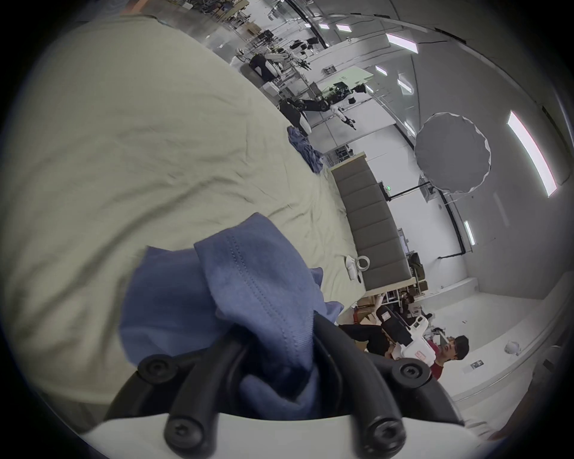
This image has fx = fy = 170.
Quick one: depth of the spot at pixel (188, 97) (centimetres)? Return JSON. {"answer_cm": 27.3}
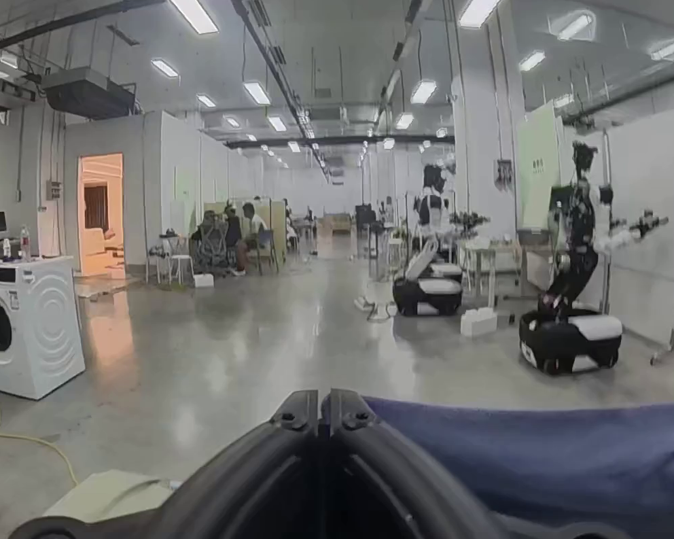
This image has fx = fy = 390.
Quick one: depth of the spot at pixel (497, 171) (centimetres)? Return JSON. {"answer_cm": 571.2}
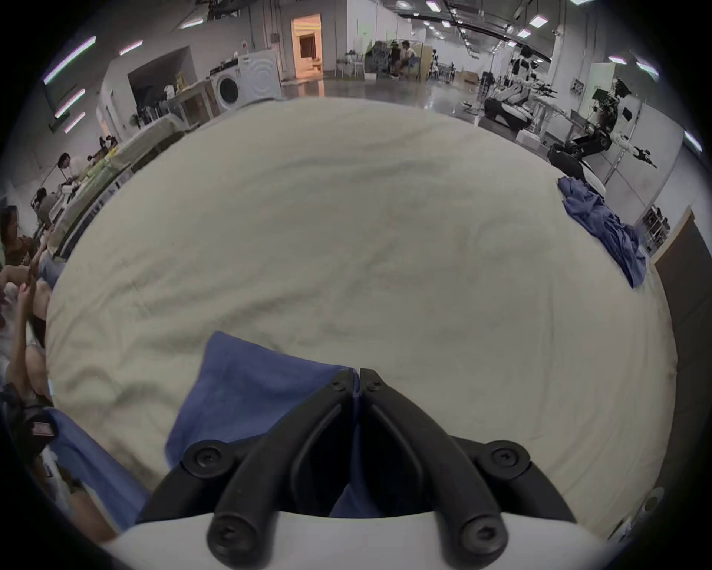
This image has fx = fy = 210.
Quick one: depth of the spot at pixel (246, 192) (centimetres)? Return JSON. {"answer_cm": 22.3}
